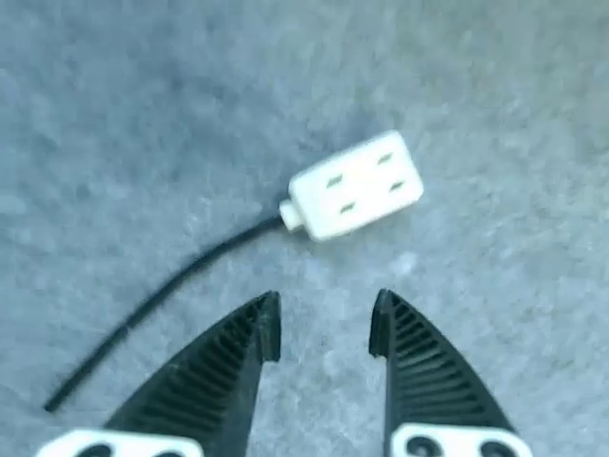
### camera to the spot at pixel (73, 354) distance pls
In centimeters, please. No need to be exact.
18

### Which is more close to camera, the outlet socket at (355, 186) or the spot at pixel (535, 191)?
outlet socket at (355, 186)

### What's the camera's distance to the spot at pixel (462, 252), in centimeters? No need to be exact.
19

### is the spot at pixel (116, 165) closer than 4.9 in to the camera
No

